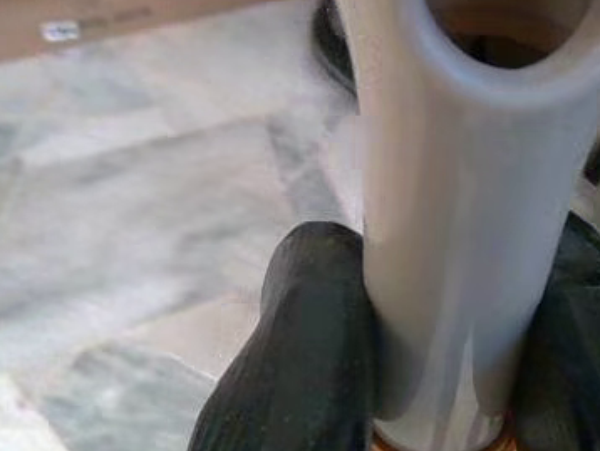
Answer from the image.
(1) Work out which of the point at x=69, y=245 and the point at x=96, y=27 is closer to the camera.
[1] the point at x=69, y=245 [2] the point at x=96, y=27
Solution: 1
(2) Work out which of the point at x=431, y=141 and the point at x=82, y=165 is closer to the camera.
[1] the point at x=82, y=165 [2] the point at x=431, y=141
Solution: 2
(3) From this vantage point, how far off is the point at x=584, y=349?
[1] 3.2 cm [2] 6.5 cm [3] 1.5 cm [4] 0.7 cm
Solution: 2
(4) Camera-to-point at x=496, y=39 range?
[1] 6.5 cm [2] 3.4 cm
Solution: 1
